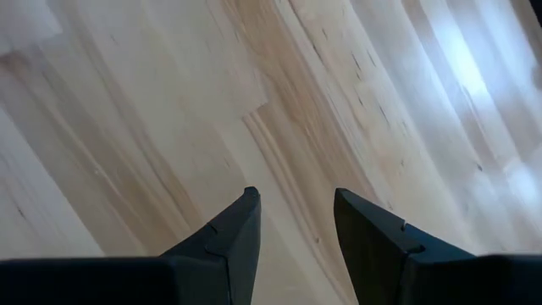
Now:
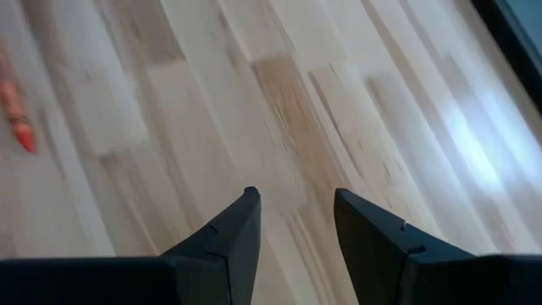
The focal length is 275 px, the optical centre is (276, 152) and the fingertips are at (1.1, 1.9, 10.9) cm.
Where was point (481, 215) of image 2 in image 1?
[473, 140]
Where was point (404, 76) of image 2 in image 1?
out of view
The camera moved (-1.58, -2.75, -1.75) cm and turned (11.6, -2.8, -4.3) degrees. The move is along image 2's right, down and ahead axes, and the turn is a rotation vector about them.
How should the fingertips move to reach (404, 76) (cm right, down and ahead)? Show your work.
Match in image 1: out of view, so can't triangulate
Estimated depth ≈ 25.7 cm
Right of the camera = (x - centre x) · depth / focal length = (404 - 276) · 25.7 / 275 = 12.0 cm
Down from the camera = (y - centre y) · depth / focal length = (76 - 152) · 25.7 / 275 = -7.1 cm
Offset = (right, down, depth) - fingertips = (12.0, -7.1, 25.7) - (1.1, 1.9, 10.9) = (10.9, -9.0, 14.8) cm
Between the fingers? no
